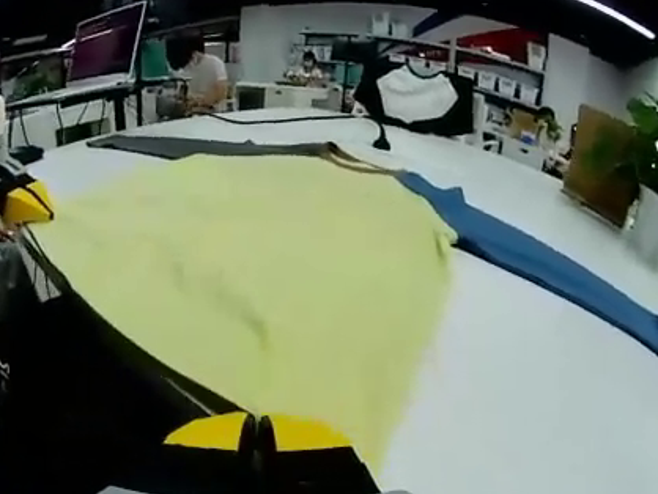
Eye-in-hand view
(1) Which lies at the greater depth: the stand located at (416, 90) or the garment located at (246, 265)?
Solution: stand
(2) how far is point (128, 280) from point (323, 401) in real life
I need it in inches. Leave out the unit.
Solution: 5.5
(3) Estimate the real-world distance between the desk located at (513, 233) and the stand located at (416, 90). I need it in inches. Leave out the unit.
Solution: 39.6
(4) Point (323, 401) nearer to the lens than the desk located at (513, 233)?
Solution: yep
